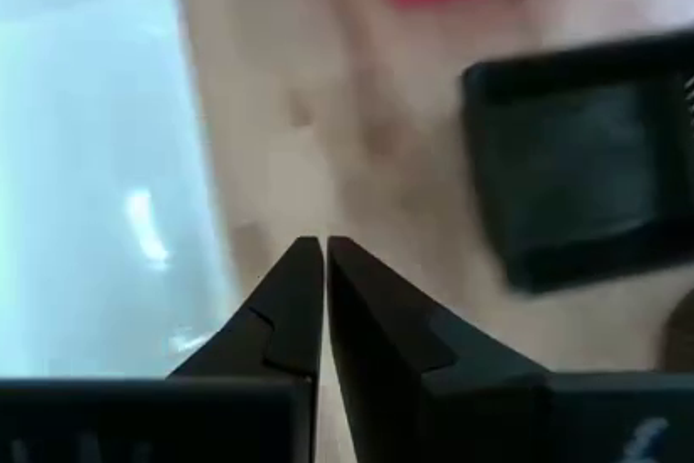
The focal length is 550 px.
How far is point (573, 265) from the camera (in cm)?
27.5
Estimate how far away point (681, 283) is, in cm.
31.4
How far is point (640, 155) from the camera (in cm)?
30.7
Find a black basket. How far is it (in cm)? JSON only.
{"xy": [629, 133], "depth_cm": 30.7}
